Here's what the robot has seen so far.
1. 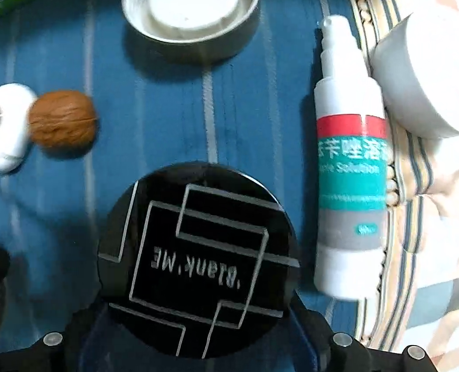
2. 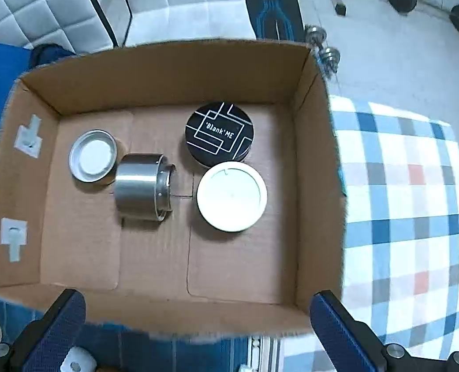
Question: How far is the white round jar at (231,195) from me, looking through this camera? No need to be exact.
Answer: ~25 cm

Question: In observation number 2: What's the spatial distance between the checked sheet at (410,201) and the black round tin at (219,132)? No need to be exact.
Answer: ~26 cm

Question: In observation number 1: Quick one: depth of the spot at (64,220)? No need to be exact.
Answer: ~12 cm

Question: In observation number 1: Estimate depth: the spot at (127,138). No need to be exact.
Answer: ~12 cm

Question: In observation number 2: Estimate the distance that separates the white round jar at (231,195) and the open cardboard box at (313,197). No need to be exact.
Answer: ~8 cm

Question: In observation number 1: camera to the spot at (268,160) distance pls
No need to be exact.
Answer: ~12 cm

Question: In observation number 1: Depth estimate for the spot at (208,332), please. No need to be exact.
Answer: ~9 cm

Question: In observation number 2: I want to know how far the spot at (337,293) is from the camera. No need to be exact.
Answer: ~18 cm

